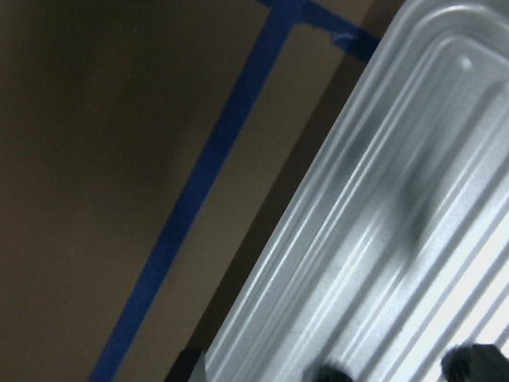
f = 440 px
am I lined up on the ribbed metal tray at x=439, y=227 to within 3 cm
nope
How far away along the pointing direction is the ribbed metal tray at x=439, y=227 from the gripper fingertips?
0.9 in
